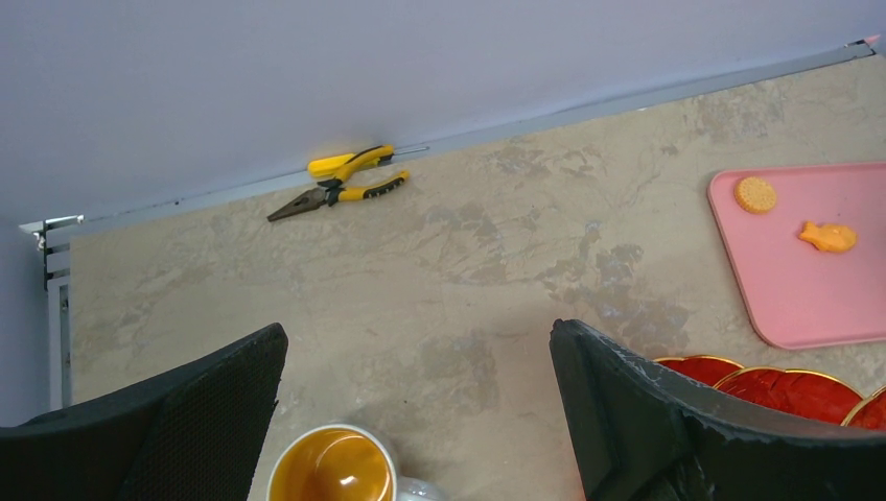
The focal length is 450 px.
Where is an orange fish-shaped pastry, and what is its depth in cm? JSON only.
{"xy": [832, 237], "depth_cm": 52.2}
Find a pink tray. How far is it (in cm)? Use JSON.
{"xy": [813, 292], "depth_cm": 50.6}
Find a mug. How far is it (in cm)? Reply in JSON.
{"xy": [336, 464], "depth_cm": 40.0}
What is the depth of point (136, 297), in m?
0.455
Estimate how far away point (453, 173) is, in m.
0.533
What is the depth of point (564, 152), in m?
0.556
